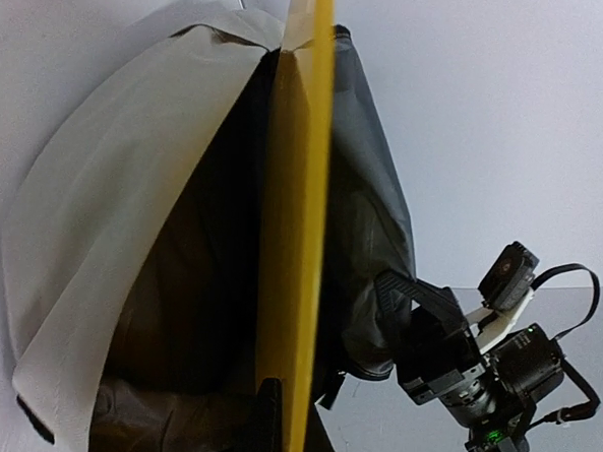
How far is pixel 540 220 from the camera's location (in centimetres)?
65.0

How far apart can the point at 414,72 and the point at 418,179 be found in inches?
8.82

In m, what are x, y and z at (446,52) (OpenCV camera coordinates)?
(0.210, -0.245, 0.422)

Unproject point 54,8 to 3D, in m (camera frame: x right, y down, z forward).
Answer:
(-0.150, -0.132, 0.143)

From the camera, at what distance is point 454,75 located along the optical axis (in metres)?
0.448

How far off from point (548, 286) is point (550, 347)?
772 mm

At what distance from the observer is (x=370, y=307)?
0.904 feet

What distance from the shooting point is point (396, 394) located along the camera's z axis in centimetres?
77.5

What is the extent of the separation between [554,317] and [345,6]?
941 mm

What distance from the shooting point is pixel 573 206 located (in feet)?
1.952

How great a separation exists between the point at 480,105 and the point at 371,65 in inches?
7.36

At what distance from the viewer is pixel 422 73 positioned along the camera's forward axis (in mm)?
459

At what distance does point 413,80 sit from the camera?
18.51 inches

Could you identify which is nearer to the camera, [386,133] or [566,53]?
[566,53]

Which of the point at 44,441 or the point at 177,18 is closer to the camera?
the point at 44,441

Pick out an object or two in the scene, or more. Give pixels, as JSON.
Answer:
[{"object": "folder", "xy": [301, 230]}]

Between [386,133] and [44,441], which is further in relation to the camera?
[386,133]

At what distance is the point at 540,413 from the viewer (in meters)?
0.635
